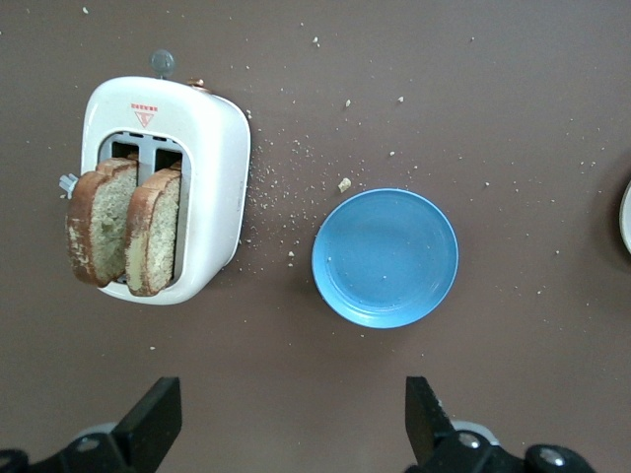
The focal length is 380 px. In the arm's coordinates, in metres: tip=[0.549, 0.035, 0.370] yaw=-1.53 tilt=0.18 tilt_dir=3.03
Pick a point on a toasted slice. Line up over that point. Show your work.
Toasted slice: at (102, 194)
Spot straight below the gripper: (318, 214)
Gap right in the picture ≈ -0.171 m
Gap up in the picture ≈ 0.062 m
Picture right, in the arm's axes = (cos(yaw), sin(yaw)) = (cos(-1.53), sin(-1.53)) = (0.041, -0.999)
Picture up, in the arm's axes = (-sin(yaw), cos(yaw)) = (0.999, 0.041)
Move = gap right × picture right + gap up × picture up = -0.171 × (0.041, -0.999) + 0.062 × (0.999, 0.041) = (0.055, 0.173) m
Goal = tip + move = (0.549, 0.035) + (0.055, 0.173) = (0.604, 0.208) m
Length of the move = √(0.055² + 0.173²) = 0.182 m
Lined up to begin with (within 0.02 m)? 0.182 ≥ 0.02, so no
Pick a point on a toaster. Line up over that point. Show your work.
Toaster: at (168, 122)
Spot straight below the gripper: (318, 214)
Gap right in the picture ≈ -0.128 m
Gap up in the picture ≈ 0.119 m
Picture right, in the arm's axes = (cos(yaw), sin(yaw)) = (cos(-1.53), sin(-1.53)) = (0.041, -0.999)
Picture up, in the arm's axes = (-sin(yaw), cos(yaw)) = (0.999, 0.041)
Move = gap right × picture right + gap up × picture up = -0.128 × (0.041, -0.999) + 0.119 × (0.999, 0.041) = (0.114, 0.133) m
Goal = tip + move = (0.549, 0.035) + (0.114, 0.133) = (0.663, 0.168) m
Length of the move = √(0.114² + 0.133²) = 0.175 m
Lined up to begin with (within 0.02 m)? 0.175 ≥ 0.02, so no
